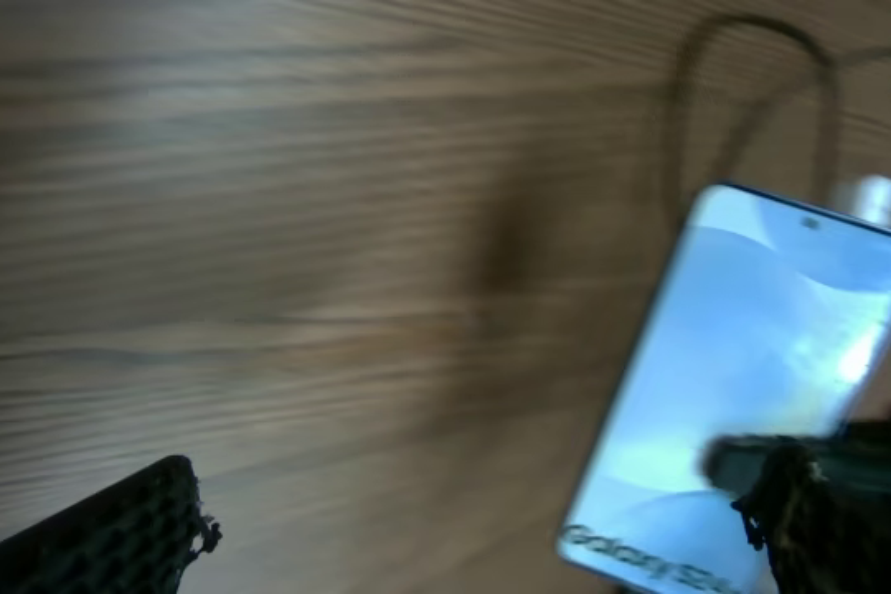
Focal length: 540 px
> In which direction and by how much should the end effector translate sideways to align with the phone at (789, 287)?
right: 10 cm
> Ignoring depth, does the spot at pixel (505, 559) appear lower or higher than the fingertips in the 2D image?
lower
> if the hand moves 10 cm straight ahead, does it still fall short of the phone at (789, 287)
no
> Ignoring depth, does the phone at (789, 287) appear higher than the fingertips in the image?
yes
